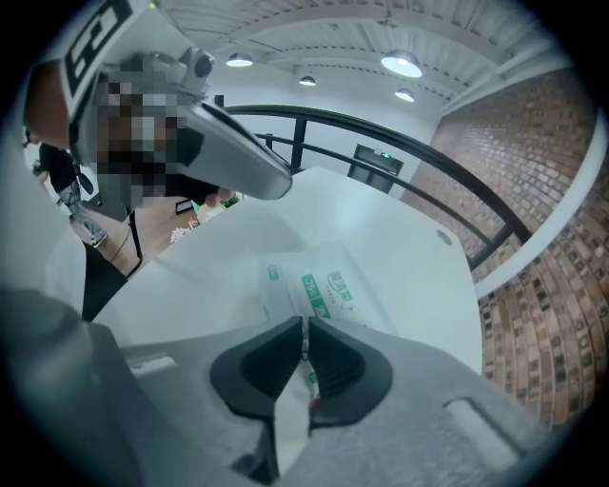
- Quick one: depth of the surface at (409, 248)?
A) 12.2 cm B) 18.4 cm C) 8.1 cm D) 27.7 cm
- D
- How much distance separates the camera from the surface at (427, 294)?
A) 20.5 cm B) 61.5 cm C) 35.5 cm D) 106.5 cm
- A
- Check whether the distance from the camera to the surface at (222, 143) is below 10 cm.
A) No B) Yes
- B
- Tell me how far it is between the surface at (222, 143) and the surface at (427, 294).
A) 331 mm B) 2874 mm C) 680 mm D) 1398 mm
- A
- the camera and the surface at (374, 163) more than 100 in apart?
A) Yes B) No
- A
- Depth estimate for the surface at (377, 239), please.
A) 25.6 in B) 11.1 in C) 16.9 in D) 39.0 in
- B
